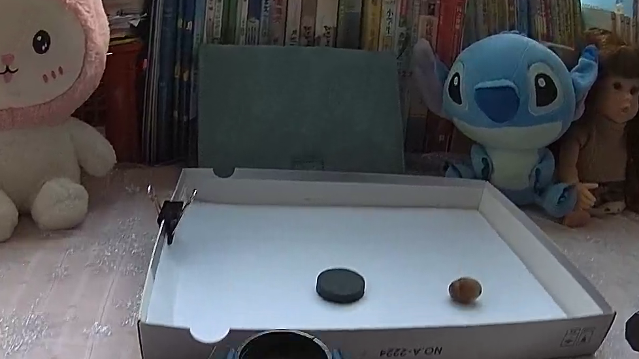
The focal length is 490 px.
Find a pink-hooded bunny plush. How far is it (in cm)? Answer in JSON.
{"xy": [15, 48], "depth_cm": 30.7}
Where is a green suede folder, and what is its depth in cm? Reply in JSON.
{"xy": [273, 107], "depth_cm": 47.3}
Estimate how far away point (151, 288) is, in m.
0.281
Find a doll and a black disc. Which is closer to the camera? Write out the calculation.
Doll: pixel (603, 148), depth ≈ 49.0 cm
Black disc: pixel (338, 284), depth ≈ 32.7 cm
Comparison: 32.7 < 49.0
Closer to the camera: black disc
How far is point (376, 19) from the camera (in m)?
0.528
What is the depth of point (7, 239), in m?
0.356
